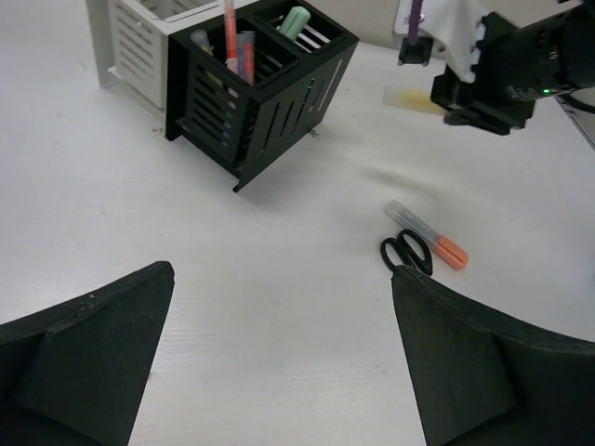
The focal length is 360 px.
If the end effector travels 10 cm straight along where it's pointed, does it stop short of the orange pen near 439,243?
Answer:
yes
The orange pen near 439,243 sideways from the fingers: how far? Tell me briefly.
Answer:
Looks like 18.1 cm right.
